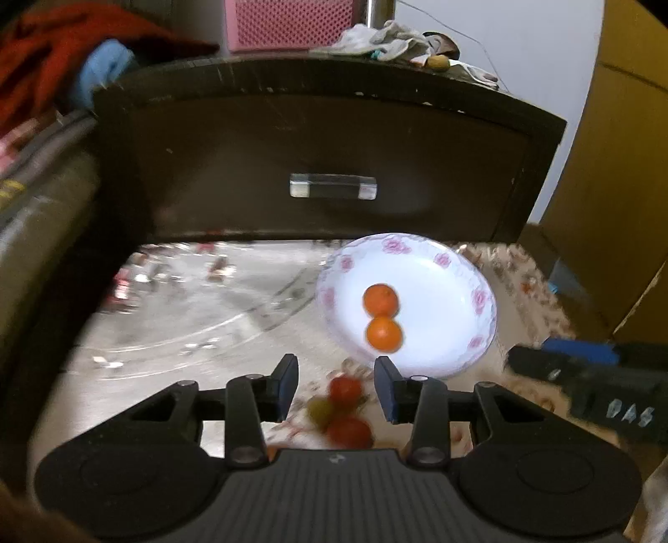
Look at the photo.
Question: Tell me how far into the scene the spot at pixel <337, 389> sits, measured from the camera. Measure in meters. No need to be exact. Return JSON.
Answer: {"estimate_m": 0.24}

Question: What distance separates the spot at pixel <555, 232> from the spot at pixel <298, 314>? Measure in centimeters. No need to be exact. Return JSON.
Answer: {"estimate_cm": 87}

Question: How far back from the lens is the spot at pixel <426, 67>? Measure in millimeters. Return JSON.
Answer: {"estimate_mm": 272}

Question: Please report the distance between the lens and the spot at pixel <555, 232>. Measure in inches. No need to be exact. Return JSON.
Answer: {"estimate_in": 30}

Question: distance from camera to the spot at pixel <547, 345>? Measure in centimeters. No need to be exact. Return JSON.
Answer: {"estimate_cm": 18}

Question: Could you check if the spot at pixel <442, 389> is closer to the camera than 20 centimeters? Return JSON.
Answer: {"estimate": true}

